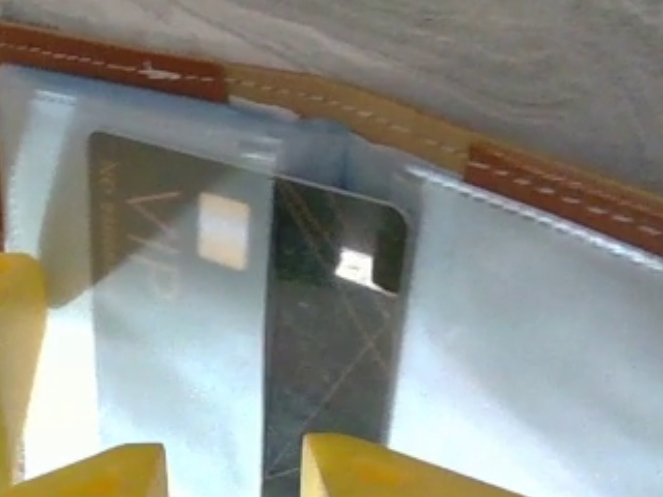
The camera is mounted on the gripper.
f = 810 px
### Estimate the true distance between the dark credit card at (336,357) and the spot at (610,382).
3.7 centimeters

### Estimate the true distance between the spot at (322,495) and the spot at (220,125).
6.0 centimeters

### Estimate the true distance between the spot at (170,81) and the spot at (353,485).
7.4 centimeters

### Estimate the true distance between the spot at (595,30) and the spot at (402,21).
2.5 centimeters

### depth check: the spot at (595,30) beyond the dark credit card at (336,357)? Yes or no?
no

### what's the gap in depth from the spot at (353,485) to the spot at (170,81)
4.7 centimeters

